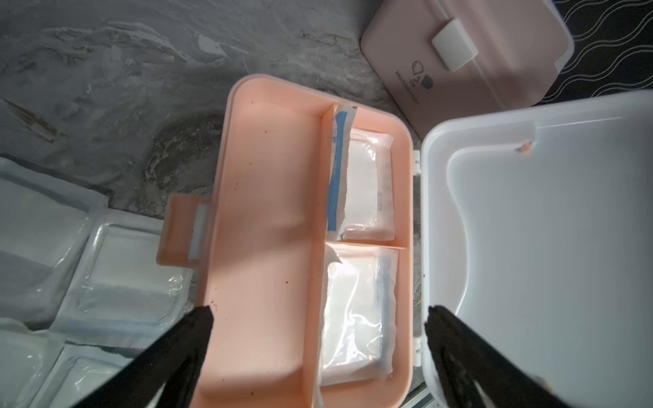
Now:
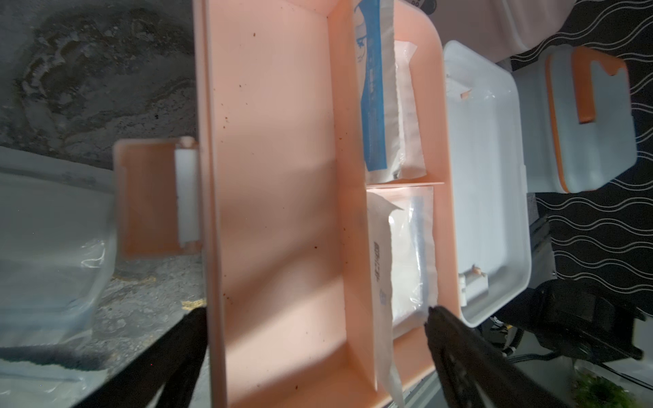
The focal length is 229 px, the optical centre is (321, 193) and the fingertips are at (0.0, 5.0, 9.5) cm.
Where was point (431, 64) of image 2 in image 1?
[403, 151]
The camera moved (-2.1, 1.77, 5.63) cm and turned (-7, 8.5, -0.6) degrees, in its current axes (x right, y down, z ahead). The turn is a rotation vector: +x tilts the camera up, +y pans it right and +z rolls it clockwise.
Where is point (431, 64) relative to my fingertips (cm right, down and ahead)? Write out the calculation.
Match in image 1: (403, 151)
Lens distortion: small, but non-square pixels can throw off triangulation
Depth ≈ 15.9 cm
Right of the camera ≈ 7.7 cm
Down from the camera ≈ -8.4 cm
From the fingertips = (right, down, depth) − fingertips = (7.7, -8.4, 15.9) − (0.0, 5.0, 9.5) = (7.7, -13.4, 6.4) cm
Would the fingertips close on that exact spot? no
